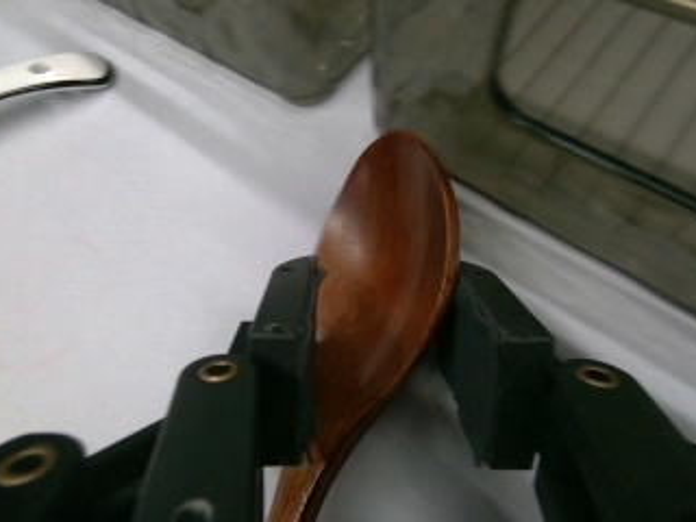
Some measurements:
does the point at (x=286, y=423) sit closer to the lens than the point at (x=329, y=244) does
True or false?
true
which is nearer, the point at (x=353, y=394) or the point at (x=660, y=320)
point at (x=353, y=394)
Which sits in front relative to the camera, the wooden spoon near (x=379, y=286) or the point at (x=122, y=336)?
wooden spoon near (x=379, y=286)
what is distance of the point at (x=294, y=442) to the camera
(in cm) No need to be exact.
7
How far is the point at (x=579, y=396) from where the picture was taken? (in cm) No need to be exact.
6
